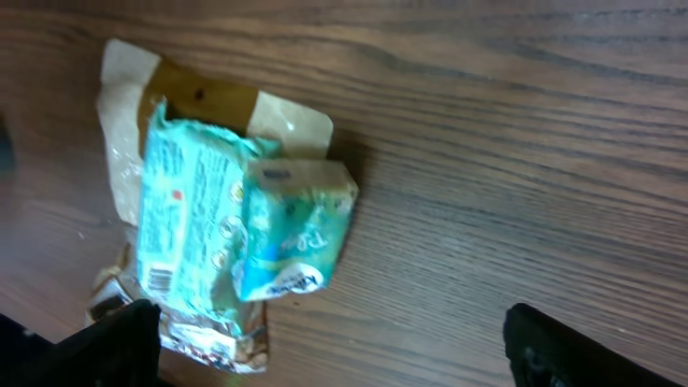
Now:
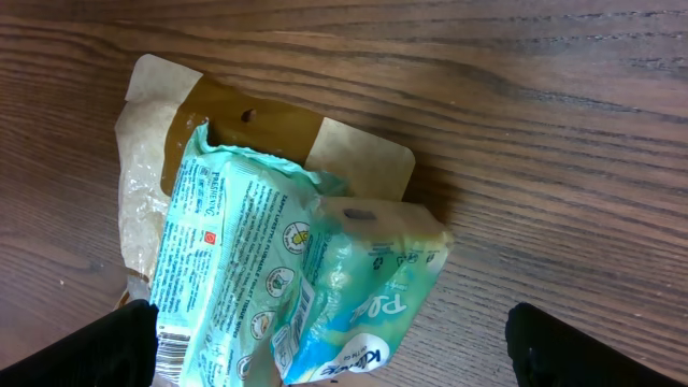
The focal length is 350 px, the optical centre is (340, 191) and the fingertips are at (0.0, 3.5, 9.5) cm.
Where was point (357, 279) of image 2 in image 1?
[275, 222]
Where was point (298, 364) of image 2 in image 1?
[245, 286]
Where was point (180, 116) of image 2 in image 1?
[145, 95]
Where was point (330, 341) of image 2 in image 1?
[264, 268]
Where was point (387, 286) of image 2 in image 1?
[307, 227]
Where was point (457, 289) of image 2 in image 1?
[375, 227]
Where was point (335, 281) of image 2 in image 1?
[259, 224]
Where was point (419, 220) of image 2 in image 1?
[330, 175]
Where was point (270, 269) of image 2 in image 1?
[222, 217]
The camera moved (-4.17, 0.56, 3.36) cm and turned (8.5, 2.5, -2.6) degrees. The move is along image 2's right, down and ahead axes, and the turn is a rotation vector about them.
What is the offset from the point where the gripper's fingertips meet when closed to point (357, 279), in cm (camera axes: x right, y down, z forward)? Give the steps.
In image 1: (275, 222)
Lens distortion: small
Corrected for the turn = (275, 222) rotated by (-8.5, -2.5, 2.6) degrees = (255, 272)
Shift in x = 255 − 357 = -102 px
Pixels from centre = 255 − 340 = -85 px
Depth = (focal length × move right − pixels from centre × move ahead) / shift = (350 × (-4.17) − (-85) × 3.36) / (-102) = (-1459.5 − (-285.6)) / (-102) = -1173.9 / (-102) = 11.5 cm
Right of the camera = (x − centre x) × depth / focal length = (357 − 340) × 11.5 / 350 = 0.6 cm
Down from the camera = (y − centre y) × depth / focal length = (279 − 191) × 11.5 / 350 = 2.9 cm
From the fingertips = (right, down, depth) − fingertips = (0.6, 2.9, 11.5) − (0.0, 3.5, 9.5) = (0.6, -0.6, 2.0) cm
Is that point where the fingertips would close? no
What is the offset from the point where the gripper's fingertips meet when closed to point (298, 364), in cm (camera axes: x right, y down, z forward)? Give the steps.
In image 1: (245, 286)
Lens distortion: small
Corrected for the turn = (245, 286) rotated by (-8.5, -2.5, 2.6) degrees = (217, 341)
Shift in x = 217 − 298 = -81 px
Pixels from centre = 217 − 340 = -123 px
Depth = (focal length × move right − pixels from centre × move ahead) / shift = (350 × (-4.17) − (-123) × 3.36) / (-81) = (-1459.5 − (-413.28)) / (-81) = -1046.22 / (-81) = 12.9 cm
Right of the camera = (x − centre x) × depth / focal length = (298 − 340) × 12.9 / 350 = -1.5 cm
Down from the camera = (y − centre y) × depth / focal length = (364 − 191) × 12.9 / 350 = 6.4 cm
From the fingertips = (right, down, depth) − fingertips = (-1.5, 6.4, 12.9) − (0.0, 3.5, 9.5) = (-1.5, 2.9, 3.4) cm
Is that point where the fingertips would close? no
